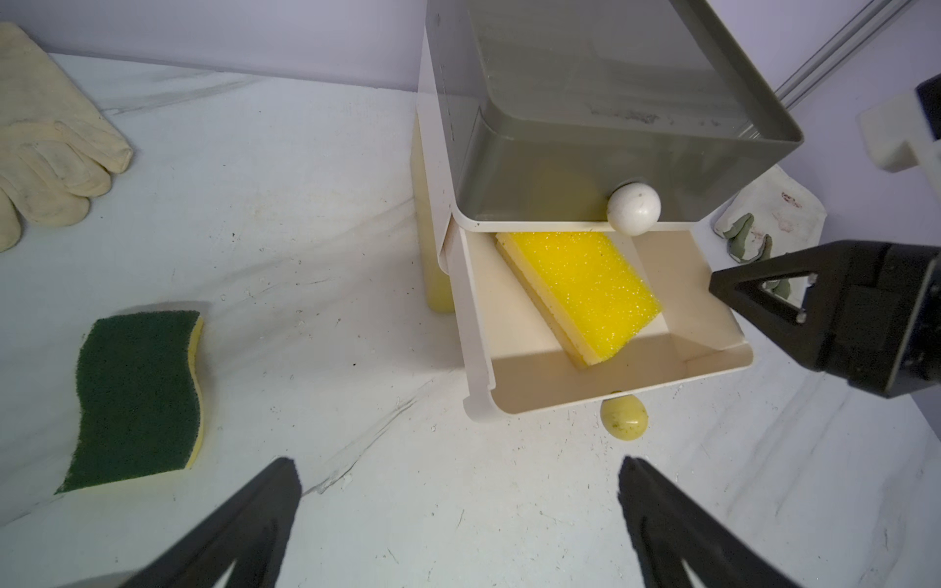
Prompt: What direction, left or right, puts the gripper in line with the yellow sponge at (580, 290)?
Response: right

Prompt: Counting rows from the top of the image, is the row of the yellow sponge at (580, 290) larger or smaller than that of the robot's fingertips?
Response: smaller

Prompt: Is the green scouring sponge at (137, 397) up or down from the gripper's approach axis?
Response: down

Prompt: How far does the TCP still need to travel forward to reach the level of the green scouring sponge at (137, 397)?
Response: about 0.114 metres

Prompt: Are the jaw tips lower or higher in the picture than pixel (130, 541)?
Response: higher

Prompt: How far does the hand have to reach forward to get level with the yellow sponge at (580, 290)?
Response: about 0.145 metres

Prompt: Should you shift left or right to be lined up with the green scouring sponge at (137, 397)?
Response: left

